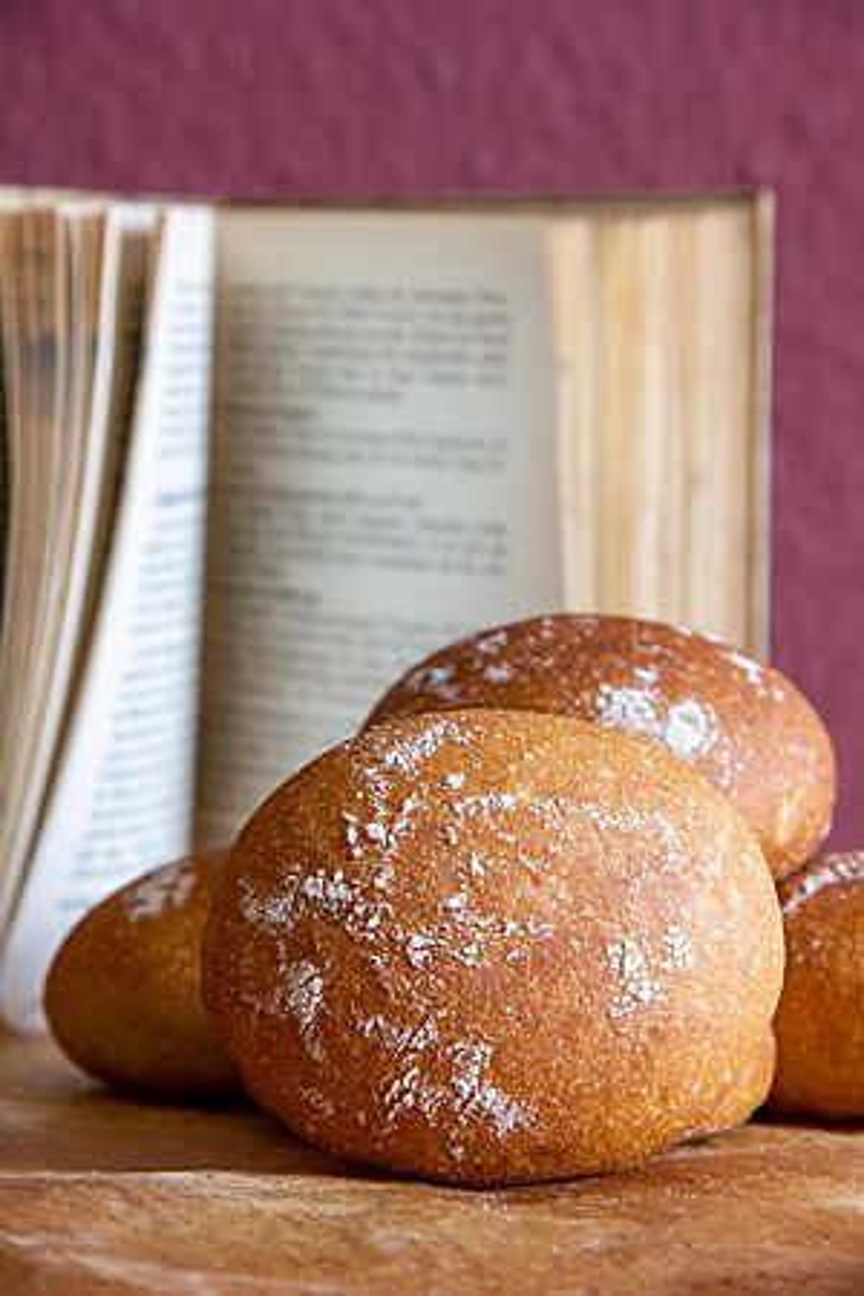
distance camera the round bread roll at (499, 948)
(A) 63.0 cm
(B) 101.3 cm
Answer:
A
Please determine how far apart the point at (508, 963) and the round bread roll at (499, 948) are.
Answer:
0.3 cm
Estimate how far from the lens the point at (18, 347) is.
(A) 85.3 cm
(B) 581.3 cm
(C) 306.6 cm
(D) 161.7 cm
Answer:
A
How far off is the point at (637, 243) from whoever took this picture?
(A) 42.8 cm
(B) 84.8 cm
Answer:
B
